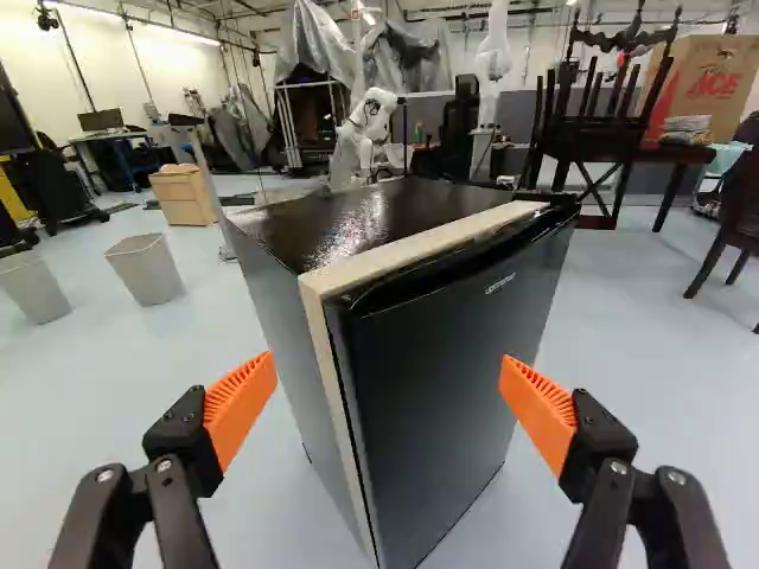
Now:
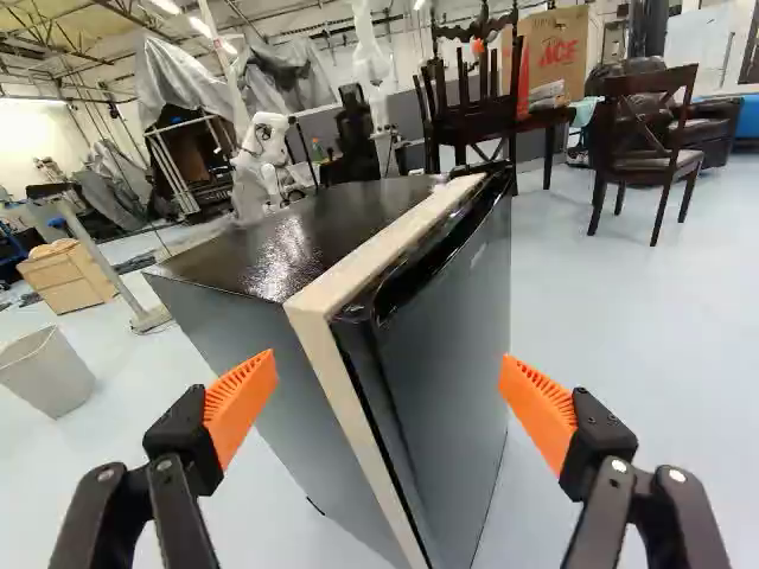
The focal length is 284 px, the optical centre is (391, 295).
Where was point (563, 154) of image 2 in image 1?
[691, 198]
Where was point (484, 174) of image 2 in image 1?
[546, 204]
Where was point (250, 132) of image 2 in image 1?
[361, 105]
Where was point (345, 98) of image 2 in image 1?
[460, 88]
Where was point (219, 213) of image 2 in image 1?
[316, 174]
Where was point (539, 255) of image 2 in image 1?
[614, 301]
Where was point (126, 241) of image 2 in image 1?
[236, 178]
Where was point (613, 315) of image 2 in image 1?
[674, 394]
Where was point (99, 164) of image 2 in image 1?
[233, 105]
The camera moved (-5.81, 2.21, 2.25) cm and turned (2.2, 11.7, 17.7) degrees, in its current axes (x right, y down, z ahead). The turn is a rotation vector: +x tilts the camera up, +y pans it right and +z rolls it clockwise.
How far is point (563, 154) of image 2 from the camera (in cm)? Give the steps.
Same point in image 1: (691, 198)
Lens distortion: too large to triangulate
Depth by eye ~ 368.9 cm
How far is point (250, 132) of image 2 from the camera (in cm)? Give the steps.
Same point in image 1: (361, 105)
Lens distortion: small
With the camera's turn undone = (361, 105) rotated by (-2.2, -11.7, -17.7) degrees = (244, 136)
Shift in x = 244 - 250 = -6 px, too small to triangulate
Depth by eye ~ 212.1 cm
